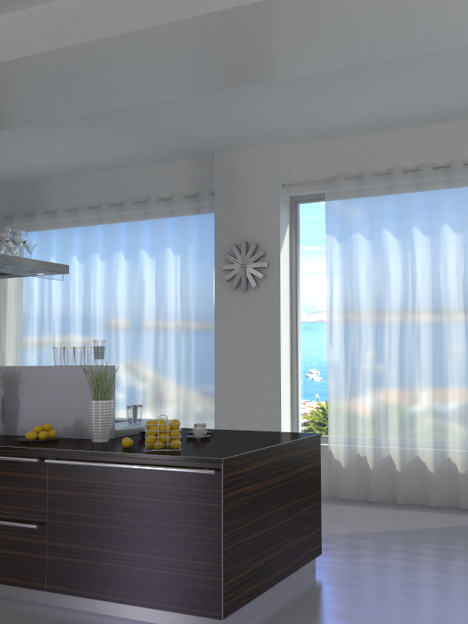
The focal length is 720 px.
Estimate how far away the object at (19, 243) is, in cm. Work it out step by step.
Endpoints: (20, 230), (14, 255)
Physical size ≈ 19.4 cm
Apparent size = √((20 - 14)² + (255 - 230)²) = 26 px
Depth = focal length · physical size / apparent size = 720 · 19.4 / 26 = 537.2 cm
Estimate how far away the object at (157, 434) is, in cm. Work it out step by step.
Endpoints: (139, 434), (181, 434)
Physical size ≈ 26.0 cm
Apparent size = 181 - 139 = 42 px
Depth = focal length · physical size / apparent size = 720 · 26.0 / 42 = 445.7 cm
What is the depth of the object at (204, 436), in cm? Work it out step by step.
Endpoints: (184, 430), (214, 430)
Physical size ≈ 18.0 cm
Apparent size = 214 - 184 = 30 px
Depth = focal length · physical size / apparent size = 720 · 18.0 / 30 = 432.0 cm
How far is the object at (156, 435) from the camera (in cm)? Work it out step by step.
Endpoints: (139, 435), (181, 435)
Physical size ≈ 25.9 cm
Apparent size = 181 - 139 = 42 px
Depth = focal length · physical size / apparent size = 720 · 25.9 / 42 = 444.0 cm
